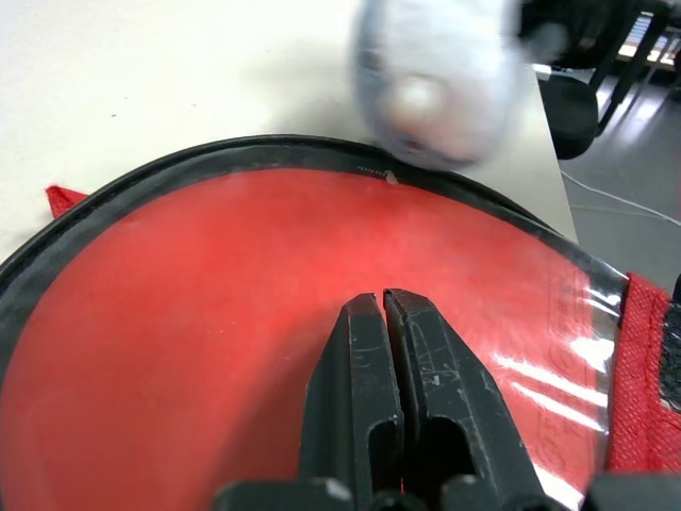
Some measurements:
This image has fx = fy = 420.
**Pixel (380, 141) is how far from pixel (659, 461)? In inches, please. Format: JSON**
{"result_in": 4.6}

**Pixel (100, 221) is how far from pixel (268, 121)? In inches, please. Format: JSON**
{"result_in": 4.0}

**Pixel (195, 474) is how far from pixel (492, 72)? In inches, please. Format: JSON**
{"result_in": 5.1}

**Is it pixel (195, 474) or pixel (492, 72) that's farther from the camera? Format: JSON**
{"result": "pixel (492, 72)"}

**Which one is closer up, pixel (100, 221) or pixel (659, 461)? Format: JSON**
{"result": "pixel (659, 461)"}

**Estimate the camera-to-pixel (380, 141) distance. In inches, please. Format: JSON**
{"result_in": 5.7}

